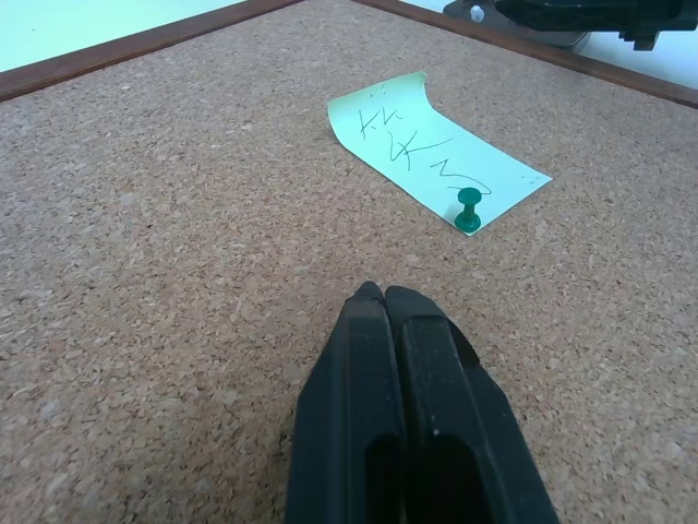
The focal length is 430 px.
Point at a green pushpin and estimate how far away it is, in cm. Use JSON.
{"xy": [469, 223], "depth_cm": 13.3}
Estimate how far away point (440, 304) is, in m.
0.11
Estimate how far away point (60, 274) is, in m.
0.11
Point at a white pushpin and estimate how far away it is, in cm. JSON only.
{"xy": [476, 16], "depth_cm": 27.3}
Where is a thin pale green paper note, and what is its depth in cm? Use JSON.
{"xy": [386, 122], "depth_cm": 17.3}
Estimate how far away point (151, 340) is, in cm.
9.8
